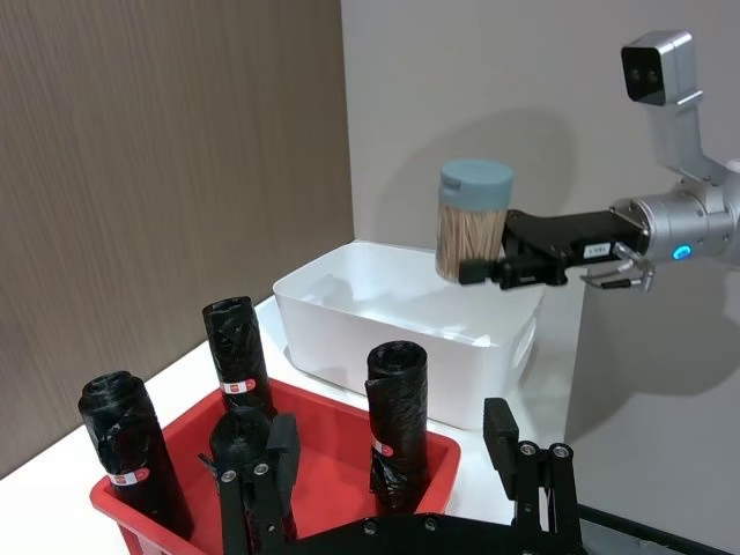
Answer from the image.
distance camera the tub near 473,221
approx. 31.3 cm
Guess how far the spot at pixel 45,263 is from the lens.
approx. 45.9 cm
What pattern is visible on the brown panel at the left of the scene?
Fine vertical wood-grain lines
From the camera, how far is the spot at pixel 424,285?
approx. 66.5 cm
distance camera the white box near 405,313
approx. 69.5 cm
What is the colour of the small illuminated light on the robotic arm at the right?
Blue
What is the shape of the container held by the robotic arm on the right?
Cylindrical
